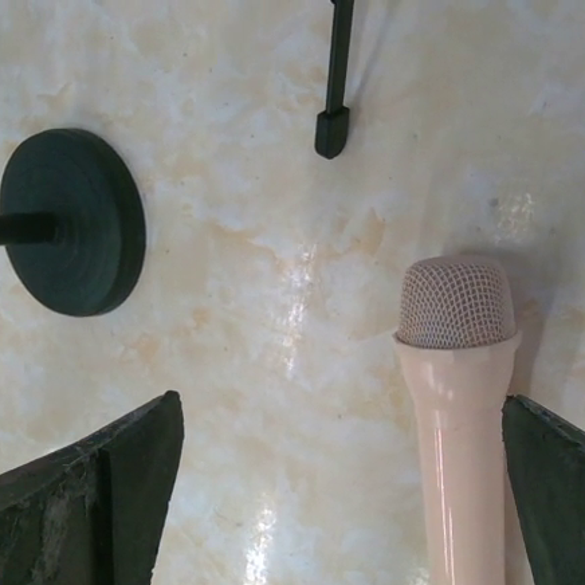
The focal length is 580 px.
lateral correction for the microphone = right
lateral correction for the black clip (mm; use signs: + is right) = -7
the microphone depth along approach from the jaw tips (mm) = 52
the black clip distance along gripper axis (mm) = 144
